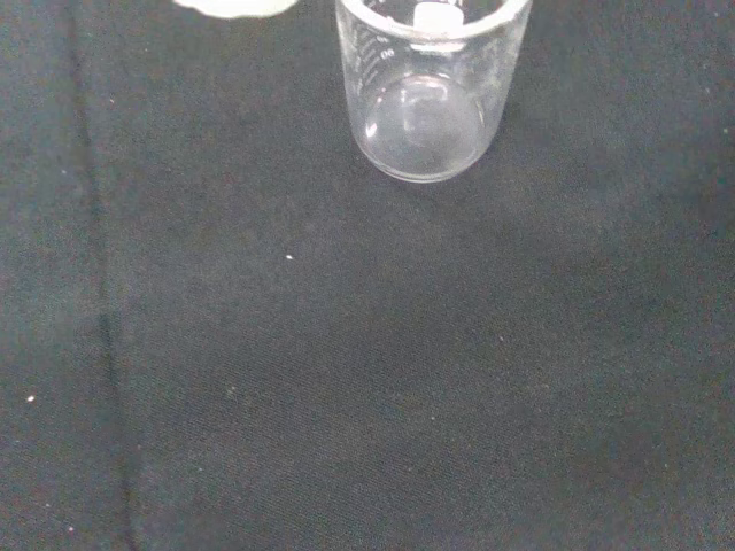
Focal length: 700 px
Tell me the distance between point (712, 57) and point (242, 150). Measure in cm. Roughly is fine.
17 centimeters
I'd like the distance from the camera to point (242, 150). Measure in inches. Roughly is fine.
10 inches
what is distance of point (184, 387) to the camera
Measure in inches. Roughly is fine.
8 inches
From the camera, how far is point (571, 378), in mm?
212 millimeters
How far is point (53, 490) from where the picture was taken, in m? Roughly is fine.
0.20 meters
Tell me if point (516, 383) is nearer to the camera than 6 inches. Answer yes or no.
no
